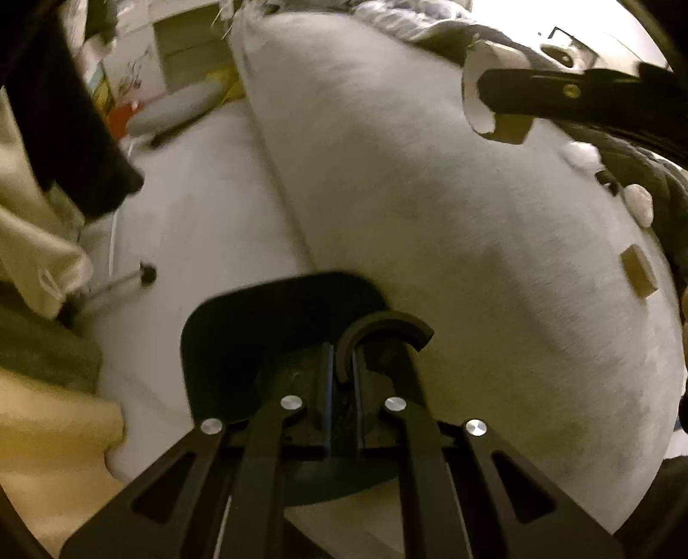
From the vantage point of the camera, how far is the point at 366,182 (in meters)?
0.235

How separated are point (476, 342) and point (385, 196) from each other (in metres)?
0.139

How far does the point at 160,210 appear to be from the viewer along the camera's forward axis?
0.625 m

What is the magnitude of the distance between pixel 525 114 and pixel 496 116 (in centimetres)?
1.4

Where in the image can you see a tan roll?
[639, 271]

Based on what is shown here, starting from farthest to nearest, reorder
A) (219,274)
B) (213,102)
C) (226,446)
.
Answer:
(213,102)
(219,274)
(226,446)

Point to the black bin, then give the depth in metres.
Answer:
[275, 336], 0.247 metres

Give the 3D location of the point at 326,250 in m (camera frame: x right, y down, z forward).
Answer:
(-0.024, -0.050, 0.396)

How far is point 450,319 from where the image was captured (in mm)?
179

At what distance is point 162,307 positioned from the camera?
51.2 cm

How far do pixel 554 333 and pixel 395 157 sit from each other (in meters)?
0.180

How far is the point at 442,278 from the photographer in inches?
7.08

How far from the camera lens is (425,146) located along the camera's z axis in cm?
18.4

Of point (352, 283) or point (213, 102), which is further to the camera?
point (213, 102)

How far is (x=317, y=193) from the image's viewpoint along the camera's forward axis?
1.162 feet

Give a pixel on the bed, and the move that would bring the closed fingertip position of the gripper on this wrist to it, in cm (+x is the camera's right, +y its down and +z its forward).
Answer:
[430,215], offset (6.5, -8.5, 5.1)

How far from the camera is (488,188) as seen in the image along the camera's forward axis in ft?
0.521

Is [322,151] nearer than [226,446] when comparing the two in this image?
No

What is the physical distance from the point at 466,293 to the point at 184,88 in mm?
1388

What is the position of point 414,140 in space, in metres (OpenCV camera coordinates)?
(0.060, -0.119, 0.190)

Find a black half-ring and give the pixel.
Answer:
(383, 329)
